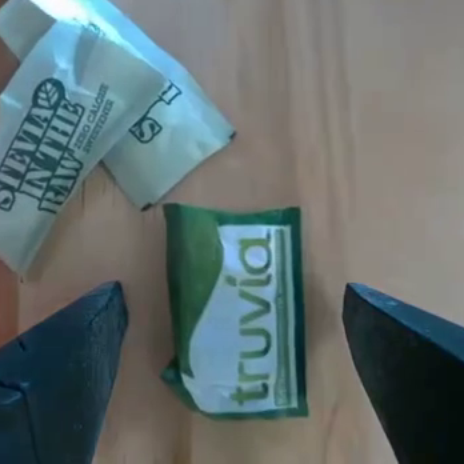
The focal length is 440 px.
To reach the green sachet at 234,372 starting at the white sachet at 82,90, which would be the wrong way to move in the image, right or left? left
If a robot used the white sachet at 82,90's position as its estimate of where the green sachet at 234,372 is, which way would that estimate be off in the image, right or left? left
